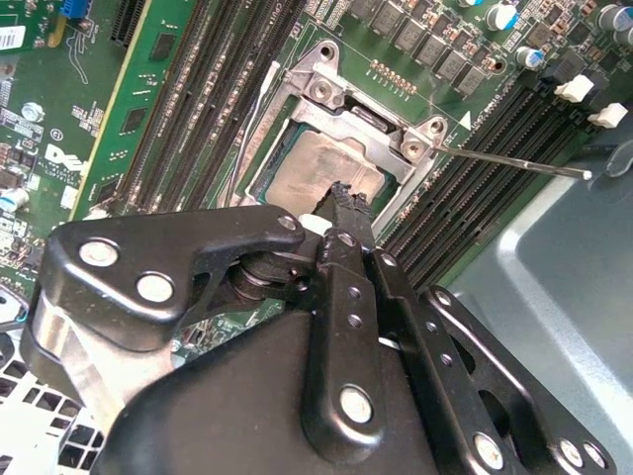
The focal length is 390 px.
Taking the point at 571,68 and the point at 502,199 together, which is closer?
the point at 571,68

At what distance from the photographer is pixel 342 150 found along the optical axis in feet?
0.55

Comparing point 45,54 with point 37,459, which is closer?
point 45,54

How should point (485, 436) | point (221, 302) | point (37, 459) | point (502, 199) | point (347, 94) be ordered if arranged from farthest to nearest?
point (37, 459)
point (502, 199)
point (347, 94)
point (221, 302)
point (485, 436)

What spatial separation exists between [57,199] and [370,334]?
17.2cm

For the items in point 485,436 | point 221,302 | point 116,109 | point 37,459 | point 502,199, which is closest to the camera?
point 485,436

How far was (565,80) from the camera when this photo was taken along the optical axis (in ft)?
0.47

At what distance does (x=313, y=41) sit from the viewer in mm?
150

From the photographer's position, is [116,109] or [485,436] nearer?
[485,436]

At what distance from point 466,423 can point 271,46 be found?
14.1 centimetres

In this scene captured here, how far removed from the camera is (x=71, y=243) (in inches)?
2.58

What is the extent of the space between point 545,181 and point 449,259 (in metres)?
0.06

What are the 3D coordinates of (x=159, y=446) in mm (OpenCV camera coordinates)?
(-19, 27, 49)

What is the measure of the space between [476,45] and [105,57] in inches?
5.72

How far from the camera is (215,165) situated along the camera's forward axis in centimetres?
17.4

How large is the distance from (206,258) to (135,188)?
11.0 cm

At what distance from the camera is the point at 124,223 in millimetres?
77

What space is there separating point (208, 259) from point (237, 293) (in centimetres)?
2.4

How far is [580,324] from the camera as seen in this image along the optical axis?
146 millimetres

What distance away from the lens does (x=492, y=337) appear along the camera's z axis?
11.1 cm

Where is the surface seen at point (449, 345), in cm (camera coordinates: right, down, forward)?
(3.1, 2.5, 9.0)

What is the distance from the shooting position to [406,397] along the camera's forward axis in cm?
7.8

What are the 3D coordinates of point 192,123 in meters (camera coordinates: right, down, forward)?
(-0.051, -0.047, 0.164)
